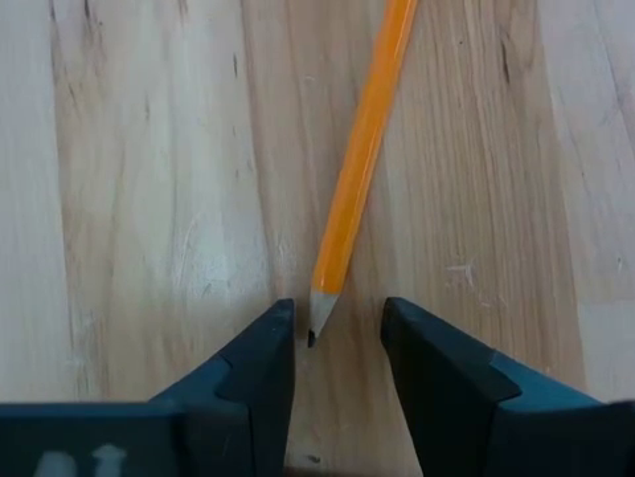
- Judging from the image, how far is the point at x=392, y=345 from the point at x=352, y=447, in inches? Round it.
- 1 inch.
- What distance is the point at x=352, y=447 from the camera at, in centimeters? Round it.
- 9 centimeters.
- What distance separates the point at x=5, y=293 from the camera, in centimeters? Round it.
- 10 centimeters.
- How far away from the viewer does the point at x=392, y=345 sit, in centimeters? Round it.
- 10 centimeters.
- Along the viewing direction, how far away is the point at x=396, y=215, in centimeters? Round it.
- 9 centimeters.
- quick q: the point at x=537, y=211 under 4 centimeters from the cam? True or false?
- False.
